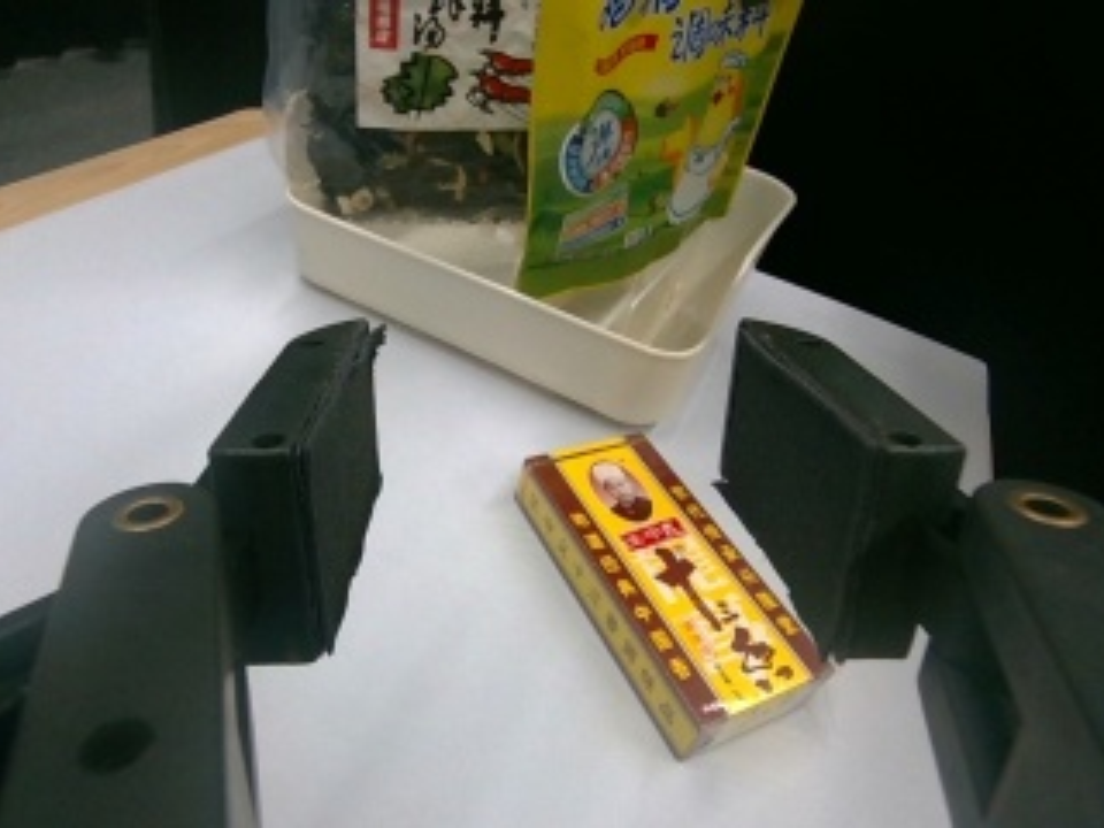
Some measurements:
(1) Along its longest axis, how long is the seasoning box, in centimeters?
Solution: 12.0 cm.
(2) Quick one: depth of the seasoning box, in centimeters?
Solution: 24.8 cm.
